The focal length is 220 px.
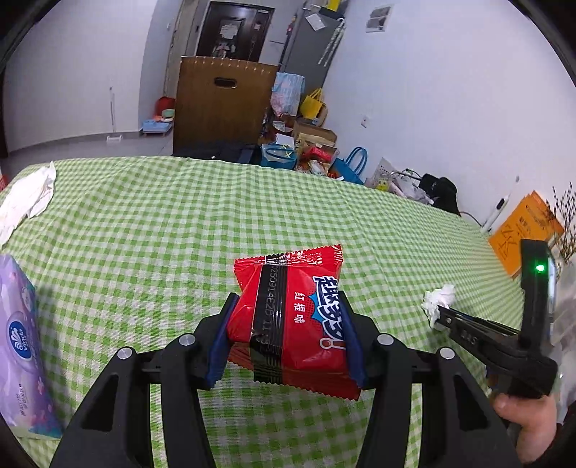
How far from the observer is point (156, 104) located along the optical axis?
78.96 inches

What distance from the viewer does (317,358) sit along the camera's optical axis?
81mm

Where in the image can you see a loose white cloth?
(28, 201)

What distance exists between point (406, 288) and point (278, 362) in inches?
8.47

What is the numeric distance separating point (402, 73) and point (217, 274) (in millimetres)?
1593

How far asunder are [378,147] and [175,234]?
1442 millimetres

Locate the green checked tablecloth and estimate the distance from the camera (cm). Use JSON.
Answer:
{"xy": [162, 223], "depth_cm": 20.5}

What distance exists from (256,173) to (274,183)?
0.034m

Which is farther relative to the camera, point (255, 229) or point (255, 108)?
point (255, 108)

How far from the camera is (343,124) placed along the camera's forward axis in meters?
1.727

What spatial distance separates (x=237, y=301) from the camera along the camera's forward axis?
106 millimetres

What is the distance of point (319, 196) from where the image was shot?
0.322 m

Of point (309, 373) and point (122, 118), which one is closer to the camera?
point (309, 373)

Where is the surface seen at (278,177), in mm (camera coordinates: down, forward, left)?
(-99, 326, 10)

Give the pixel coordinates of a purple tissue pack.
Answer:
[21,345]

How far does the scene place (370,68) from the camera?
128.1 cm

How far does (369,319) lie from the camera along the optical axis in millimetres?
91

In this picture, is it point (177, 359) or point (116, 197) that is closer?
point (177, 359)

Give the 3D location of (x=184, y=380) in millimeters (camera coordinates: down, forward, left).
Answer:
(43, 54, 31)

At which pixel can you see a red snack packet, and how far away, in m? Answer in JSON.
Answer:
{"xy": [291, 317], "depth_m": 0.095}

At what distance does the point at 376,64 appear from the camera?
3.959ft
